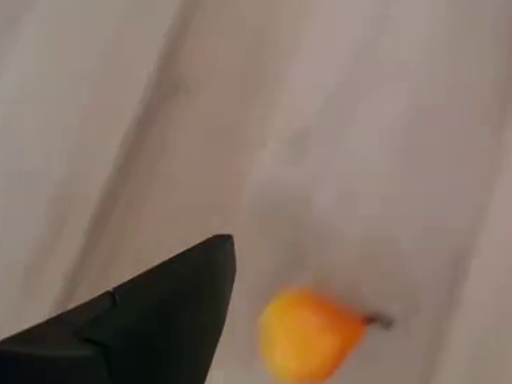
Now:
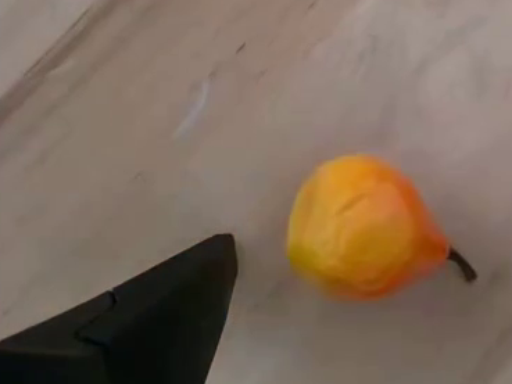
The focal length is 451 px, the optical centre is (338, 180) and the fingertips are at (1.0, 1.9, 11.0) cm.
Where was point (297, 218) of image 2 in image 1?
[266, 351]
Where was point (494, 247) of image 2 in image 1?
[397, 298]
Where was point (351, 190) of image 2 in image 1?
[290, 322]
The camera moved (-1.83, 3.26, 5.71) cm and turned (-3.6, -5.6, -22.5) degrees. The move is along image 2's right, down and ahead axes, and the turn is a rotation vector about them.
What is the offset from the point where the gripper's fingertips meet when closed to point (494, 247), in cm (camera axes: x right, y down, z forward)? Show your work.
Same point in image 1: (397, 298)
Lens distortion: small
Corrected for the turn = (397, 298) rotated by (3.6, 5.6, 22.5) degrees = (396, 292)
Shift in x = 396 − 494 = -98 px
Pixels from centre = 396 − 338 = 58 px
Depth = (focal length × move right − pixels from centre × move ahead) ÷ shift = (451 × (-1.83) − 58 × 5.71) ÷ (-98) = (-825.33 − 331.18) ÷ (-98) = -1156.51 ÷ (-98) = 11.8 cm
Right of the camera = (x − centre x) × depth ÷ focal length = (494 − 338) × 11.8 ÷ 451 = 4.1 cm
Down from the camera = (y − centre y) × depth ÷ focal length = (247 − 180) × 11.8 ÷ 451 = 1.8 cm
Offset = (right, down, depth) − fingertips = (4.1, 1.8, 11.8) − (1.0, 1.9, 11.0) = (3.1, -0.1, 0.8) cm
Would the fingertips close on that exact spot? maybe
